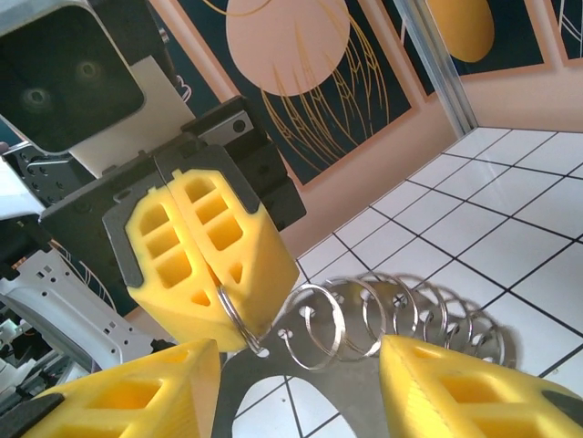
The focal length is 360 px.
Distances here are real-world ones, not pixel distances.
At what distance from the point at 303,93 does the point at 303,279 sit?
0.39 meters

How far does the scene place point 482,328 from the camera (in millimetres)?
404

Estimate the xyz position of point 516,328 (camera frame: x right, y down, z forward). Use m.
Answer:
(0.241, 0.112, 0.381)

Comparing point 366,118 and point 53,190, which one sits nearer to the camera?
point 53,190

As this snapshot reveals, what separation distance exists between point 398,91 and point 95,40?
0.79 metres

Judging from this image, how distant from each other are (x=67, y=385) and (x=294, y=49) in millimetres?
775

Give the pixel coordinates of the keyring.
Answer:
(383, 315)

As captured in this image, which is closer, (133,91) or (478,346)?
(133,91)

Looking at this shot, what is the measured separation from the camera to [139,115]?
14.9cm

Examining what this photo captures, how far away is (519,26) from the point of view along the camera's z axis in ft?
1.91

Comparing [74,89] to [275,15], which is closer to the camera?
[74,89]

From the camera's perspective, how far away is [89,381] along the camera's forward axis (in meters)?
0.07

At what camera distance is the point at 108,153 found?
6.08 inches

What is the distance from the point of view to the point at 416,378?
0.07 m

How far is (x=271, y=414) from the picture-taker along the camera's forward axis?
48.4cm

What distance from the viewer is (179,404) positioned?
0.214ft

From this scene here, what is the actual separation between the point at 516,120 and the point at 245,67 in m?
0.55

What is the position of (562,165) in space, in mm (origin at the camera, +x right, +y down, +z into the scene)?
(410, -86, 538)
